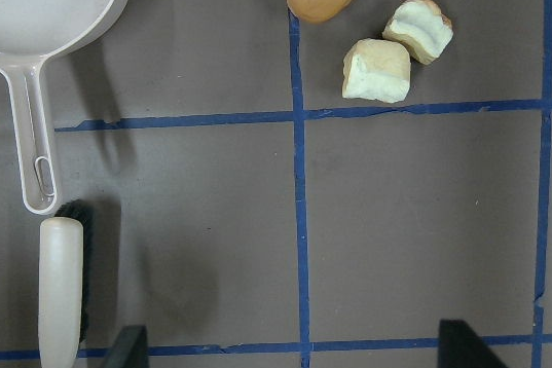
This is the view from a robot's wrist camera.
- fingertip distance (the brush handle at (61, 233)): 0.323 m.
- fingertip offset to the dustpan handle at (31, 112): 0.197 m left, 0.072 m up and 0.245 m forward.
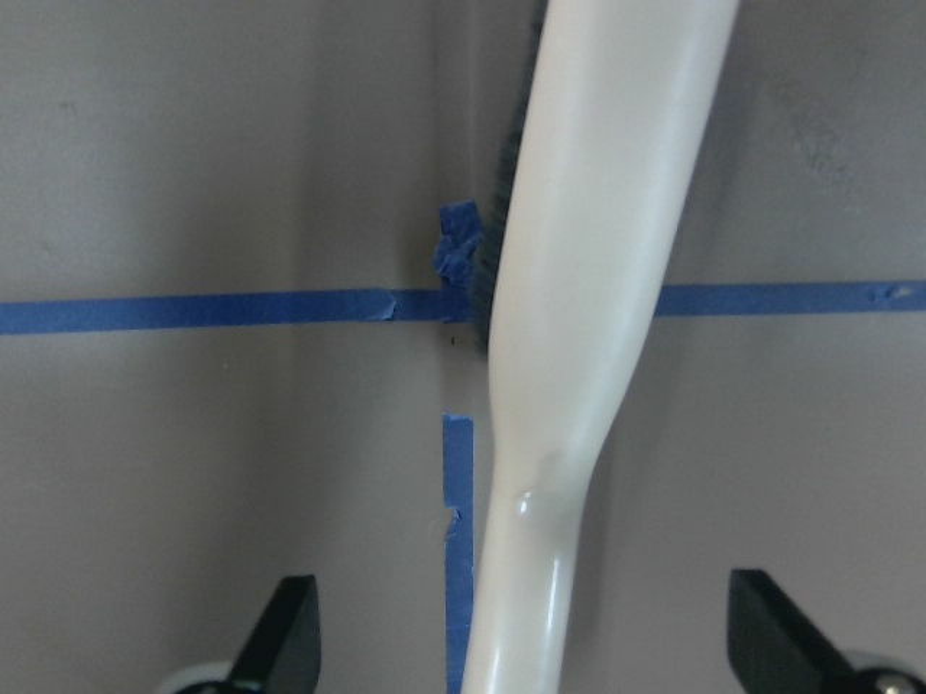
- fingertip distance (the brush handle at (628, 68)): 0.120 m.
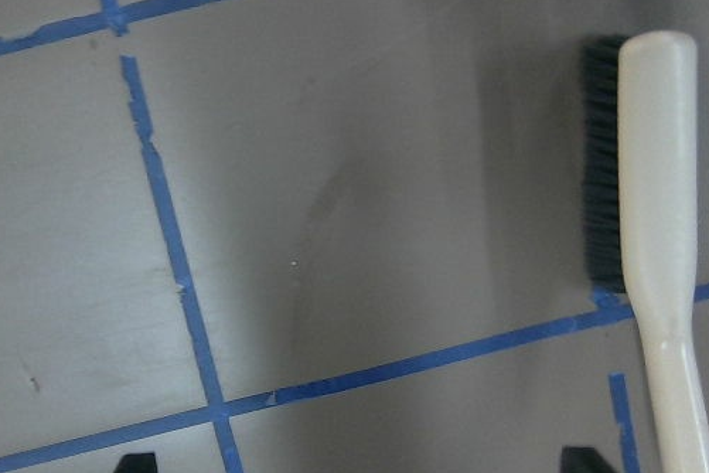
- fingertip distance (the brush handle at (657, 63)): 0.263 m.
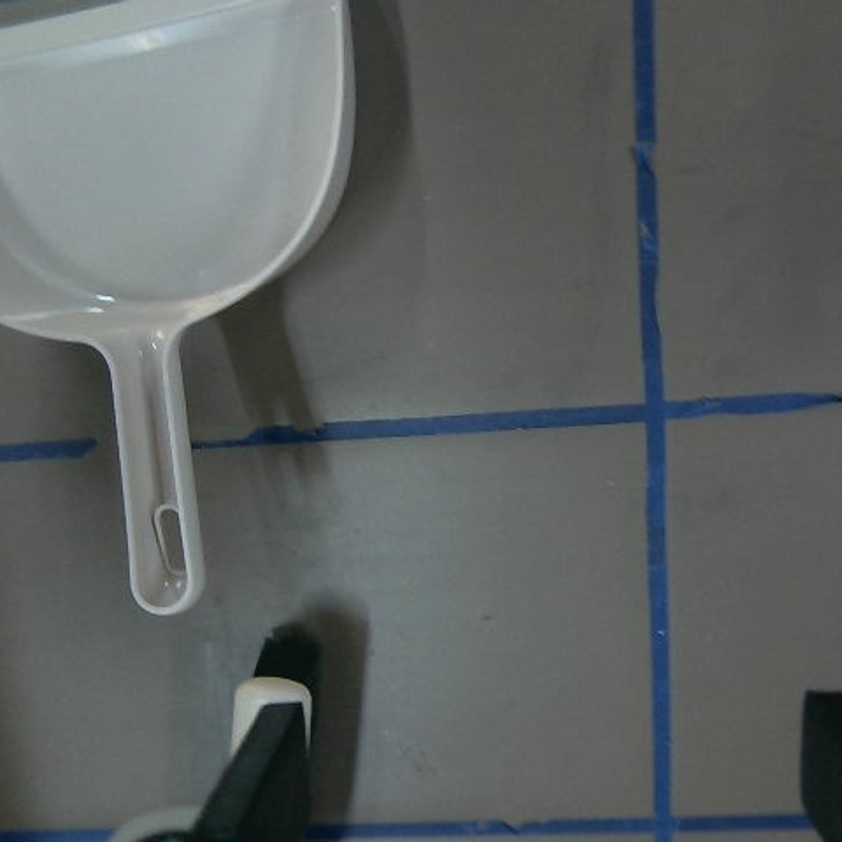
- fingertip distance (the dustpan handle at (155, 448)): 0.273 m.
